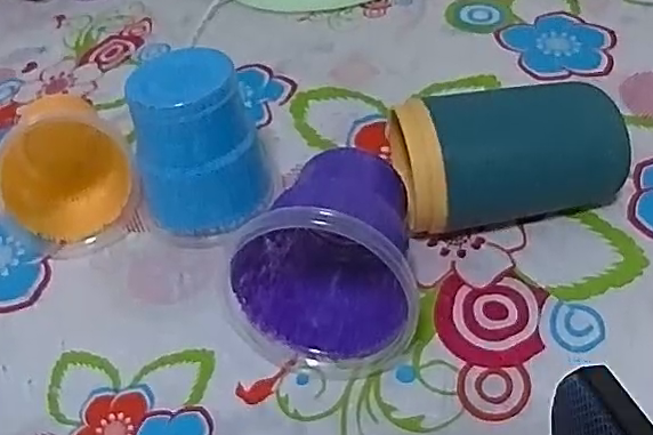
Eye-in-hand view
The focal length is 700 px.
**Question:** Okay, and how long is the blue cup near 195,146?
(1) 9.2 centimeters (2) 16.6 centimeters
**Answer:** (1)

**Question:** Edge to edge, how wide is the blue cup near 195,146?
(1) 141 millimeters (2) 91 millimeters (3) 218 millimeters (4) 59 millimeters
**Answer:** (4)

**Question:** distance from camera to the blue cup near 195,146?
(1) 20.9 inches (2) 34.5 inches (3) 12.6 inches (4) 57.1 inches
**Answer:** (3)

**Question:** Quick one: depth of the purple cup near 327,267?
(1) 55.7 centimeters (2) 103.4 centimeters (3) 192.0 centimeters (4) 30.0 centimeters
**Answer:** (4)

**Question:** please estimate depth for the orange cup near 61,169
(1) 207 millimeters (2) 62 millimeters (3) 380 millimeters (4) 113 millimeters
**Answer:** (3)

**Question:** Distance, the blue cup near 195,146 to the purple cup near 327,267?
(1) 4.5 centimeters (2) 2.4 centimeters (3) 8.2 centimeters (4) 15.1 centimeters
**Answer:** (3)

